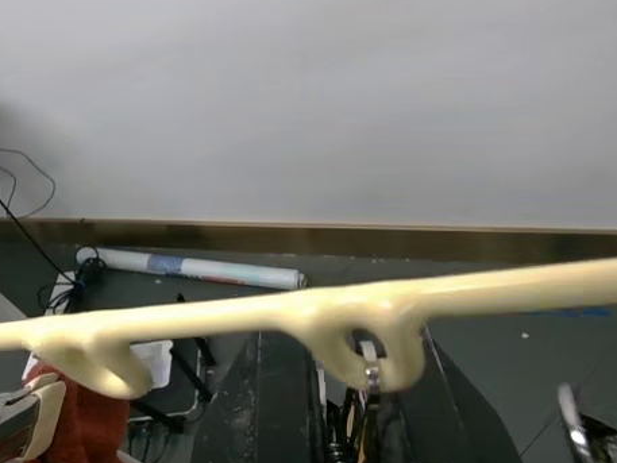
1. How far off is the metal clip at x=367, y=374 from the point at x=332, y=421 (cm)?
1.7 centimeters.
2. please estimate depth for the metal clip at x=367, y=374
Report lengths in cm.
6.9 centimeters.
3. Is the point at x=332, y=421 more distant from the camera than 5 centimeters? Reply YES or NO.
YES.
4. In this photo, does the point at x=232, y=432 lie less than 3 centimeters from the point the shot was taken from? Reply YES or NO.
NO.
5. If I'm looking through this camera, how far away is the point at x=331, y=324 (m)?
0.067 meters.
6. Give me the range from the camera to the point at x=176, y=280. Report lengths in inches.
46.8 inches.
